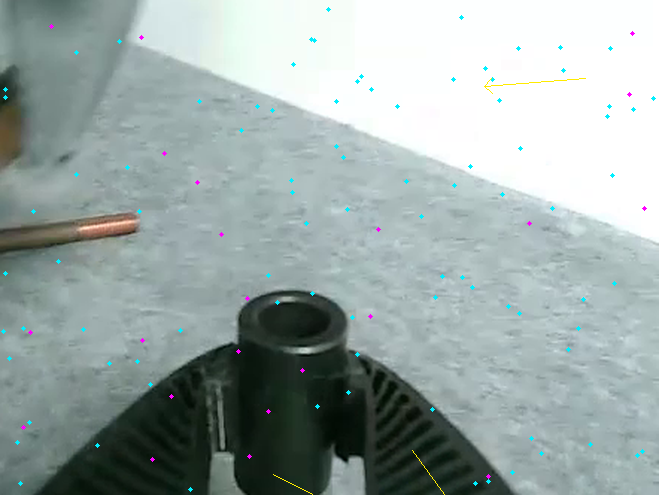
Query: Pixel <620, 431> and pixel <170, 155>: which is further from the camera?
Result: Pixel <170, 155>.
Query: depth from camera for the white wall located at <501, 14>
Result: Around 39.6 centimetres.
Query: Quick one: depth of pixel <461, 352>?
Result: Around 28.4 centimetres.
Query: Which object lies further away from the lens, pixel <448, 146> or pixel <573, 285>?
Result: Pixel <448, 146>.
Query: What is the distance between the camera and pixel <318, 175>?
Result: Around 39.1 centimetres.
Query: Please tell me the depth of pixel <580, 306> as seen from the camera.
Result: Around 33.5 centimetres.
